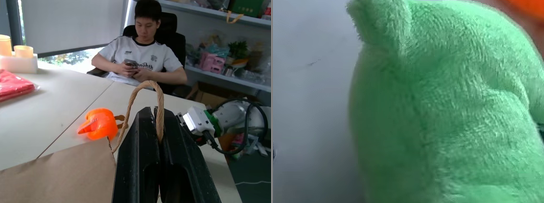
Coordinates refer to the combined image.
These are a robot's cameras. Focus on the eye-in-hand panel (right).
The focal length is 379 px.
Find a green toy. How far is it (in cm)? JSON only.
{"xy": [465, 175], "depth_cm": 7.2}
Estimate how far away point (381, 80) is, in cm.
9.0
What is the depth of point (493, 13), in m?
0.11
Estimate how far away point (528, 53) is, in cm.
10.3
